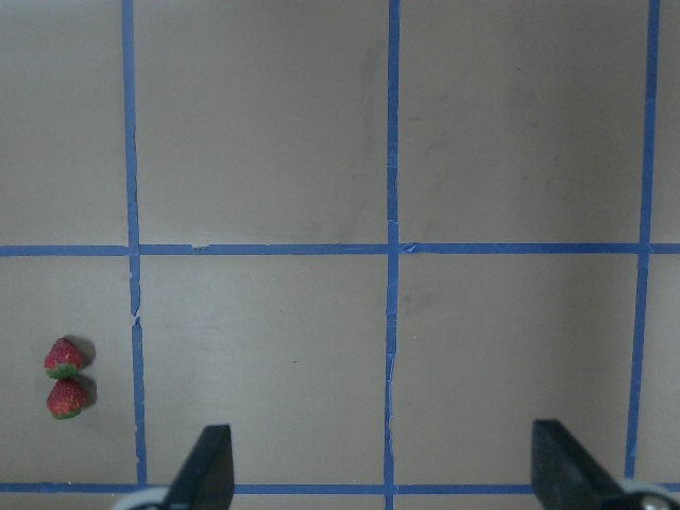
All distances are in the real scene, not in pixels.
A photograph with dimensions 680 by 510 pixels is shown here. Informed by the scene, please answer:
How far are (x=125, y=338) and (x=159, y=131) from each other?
19.8 cm

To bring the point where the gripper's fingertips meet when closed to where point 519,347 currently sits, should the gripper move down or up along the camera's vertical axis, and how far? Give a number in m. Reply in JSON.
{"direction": "down", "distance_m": 0.029}

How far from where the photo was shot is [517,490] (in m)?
0.481

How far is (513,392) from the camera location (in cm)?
47.3

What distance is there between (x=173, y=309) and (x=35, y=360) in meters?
0.144

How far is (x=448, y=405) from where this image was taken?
1.557ft

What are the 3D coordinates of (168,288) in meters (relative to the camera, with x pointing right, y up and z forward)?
(-0.163, -0.030, 0.465)

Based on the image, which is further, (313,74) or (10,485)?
(10,485)

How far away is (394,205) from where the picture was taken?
18.03 inches

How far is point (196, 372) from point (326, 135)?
256 millimetres

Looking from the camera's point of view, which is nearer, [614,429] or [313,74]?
[313,74]

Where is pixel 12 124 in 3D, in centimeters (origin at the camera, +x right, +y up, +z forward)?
(-30.3, 12.2, 45.2)

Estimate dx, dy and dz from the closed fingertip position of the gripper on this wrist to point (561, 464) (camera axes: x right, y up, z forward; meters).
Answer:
(0.044, 0.005, -0.035)

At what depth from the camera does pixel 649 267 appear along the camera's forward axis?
0.462 meters

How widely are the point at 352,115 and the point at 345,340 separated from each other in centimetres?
21.0

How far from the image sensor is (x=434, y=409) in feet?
1.558

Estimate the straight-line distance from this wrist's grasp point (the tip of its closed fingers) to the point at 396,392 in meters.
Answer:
0.324

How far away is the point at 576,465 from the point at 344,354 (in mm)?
359

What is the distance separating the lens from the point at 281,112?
1.478 ft

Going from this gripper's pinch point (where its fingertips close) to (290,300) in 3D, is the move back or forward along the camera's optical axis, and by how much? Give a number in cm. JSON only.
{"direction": "forward", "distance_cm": 30.6}

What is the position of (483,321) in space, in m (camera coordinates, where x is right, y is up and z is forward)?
(0.135, -0.061, 0.467)

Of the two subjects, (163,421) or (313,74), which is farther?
(163,421)

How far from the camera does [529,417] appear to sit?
1.560ft

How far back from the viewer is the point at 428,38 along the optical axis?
1.458ft

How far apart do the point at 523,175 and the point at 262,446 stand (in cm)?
35.7
